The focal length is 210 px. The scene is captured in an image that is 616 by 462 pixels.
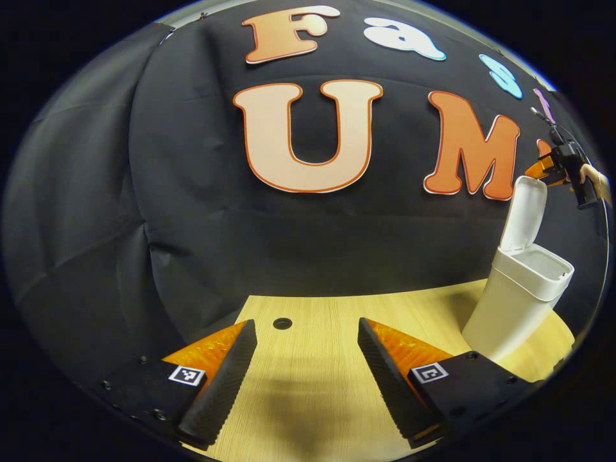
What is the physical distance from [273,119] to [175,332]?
668 millimetres

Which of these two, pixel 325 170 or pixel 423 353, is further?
pixel 325 170

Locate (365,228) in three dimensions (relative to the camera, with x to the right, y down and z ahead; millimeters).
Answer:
(143, -7, 495)

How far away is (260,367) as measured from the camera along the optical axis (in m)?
0.386

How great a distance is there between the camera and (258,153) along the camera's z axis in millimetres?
418

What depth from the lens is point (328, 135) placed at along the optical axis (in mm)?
393

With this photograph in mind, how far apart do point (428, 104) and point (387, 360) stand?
0.539 meters

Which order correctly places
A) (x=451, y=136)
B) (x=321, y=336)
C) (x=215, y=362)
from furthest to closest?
1. (x=321, y=336)
2. (x=451, y=136)
3. (x=215, y=362)

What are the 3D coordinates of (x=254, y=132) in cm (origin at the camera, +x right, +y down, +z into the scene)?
(-11.8, -24.8, 39.7)

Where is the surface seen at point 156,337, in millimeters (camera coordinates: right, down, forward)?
(-386, 308, 348)

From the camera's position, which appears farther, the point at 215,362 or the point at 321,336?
the point at 321,336

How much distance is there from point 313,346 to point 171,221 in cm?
49.5

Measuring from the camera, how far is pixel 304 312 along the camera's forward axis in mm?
577

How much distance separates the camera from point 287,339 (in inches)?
19.03

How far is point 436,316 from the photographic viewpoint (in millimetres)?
497

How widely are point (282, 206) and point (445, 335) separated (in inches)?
24.01

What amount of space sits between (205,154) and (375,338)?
1.651 ft

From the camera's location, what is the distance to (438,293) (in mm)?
585

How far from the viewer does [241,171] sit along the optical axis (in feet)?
1.482

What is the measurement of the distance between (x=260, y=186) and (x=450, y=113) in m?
0.516

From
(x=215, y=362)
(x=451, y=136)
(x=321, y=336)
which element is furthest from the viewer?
(x=321, y=336)

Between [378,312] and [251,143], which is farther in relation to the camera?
[378,312]

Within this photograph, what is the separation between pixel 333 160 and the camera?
1.365ft
